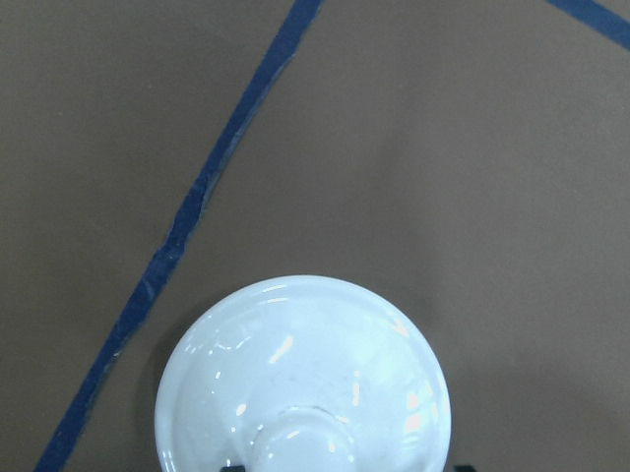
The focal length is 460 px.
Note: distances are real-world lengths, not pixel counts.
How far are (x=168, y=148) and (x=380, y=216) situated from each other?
0.280ft

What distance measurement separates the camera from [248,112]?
0.176 metres

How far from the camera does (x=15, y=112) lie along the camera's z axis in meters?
0.174

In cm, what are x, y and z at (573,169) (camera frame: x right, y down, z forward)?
(10.1, -2.7, 17.9)

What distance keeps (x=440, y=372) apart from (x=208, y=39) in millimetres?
155

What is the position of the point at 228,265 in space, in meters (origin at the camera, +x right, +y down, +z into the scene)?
(-0.033, 0.010, 0.177)

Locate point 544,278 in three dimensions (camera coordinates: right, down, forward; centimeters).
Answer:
(9.0, 1.6, 18.0)

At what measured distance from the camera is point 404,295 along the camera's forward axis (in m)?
0.178

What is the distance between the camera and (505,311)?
18.0 centimetres

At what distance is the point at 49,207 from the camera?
0.574ft

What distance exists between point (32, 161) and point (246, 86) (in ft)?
0.284

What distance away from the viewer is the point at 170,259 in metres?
0.177

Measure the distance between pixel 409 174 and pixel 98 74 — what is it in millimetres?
125

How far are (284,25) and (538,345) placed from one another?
160 mm

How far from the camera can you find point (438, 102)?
0.581 ft

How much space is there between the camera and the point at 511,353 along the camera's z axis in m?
0.181

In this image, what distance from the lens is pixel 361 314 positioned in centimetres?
17.2

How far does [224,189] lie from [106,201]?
0.045 meters
